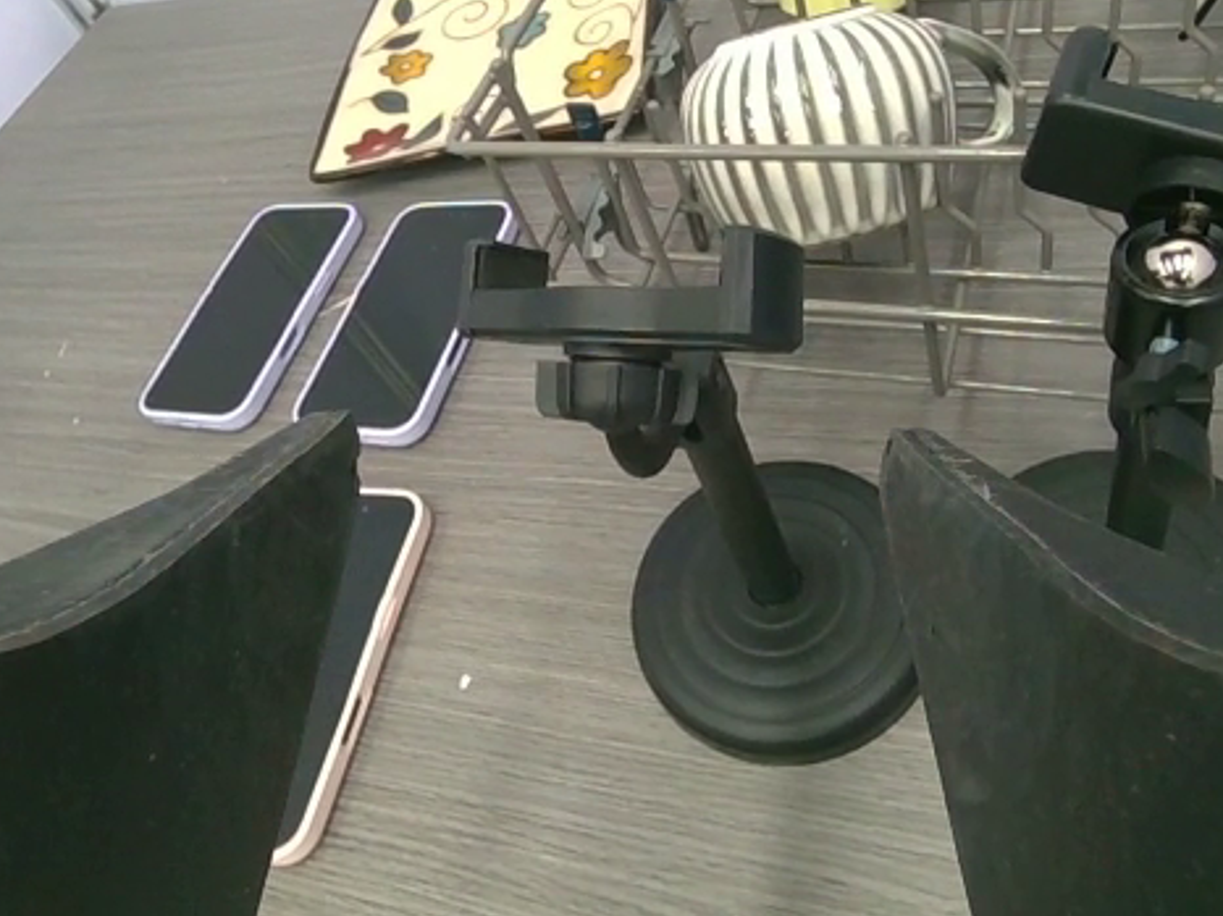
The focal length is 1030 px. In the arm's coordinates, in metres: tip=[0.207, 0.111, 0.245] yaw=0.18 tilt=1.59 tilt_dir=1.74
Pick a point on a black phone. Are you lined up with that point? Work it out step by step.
Black phone: at (394, 523)
Where the gripper would land, going straight down: (856, 855)
Offset right in the picture ~ -0.175 m
Offset up in the picture ~ 0.139 m
Picture right, in the arm's axes = (cos(yaw), sin(yaw)) = (cos(0.18), sin(0.18)) = (0.984, 0.179)
Picture up, in the arm's axes = (-sin(yaw), cos(yaw)) = (-0.179, 0.984)
Move = offset right * picture right + offset up * picture up = -0.175 * (0.984, 0.179) + 0.139 * (-0.179, 0.984) = (-0.197, 0.105) m
New position = tip + move = (0.207, 0.111) + (-0.197, 0.105) = (0.010, 0.216) m
Distance to move = sqrt((-0.197)**2 + 0.105**2) = 0.223 m
Lined up (within 0.02 m)? 0.223 >= 0.02, so no
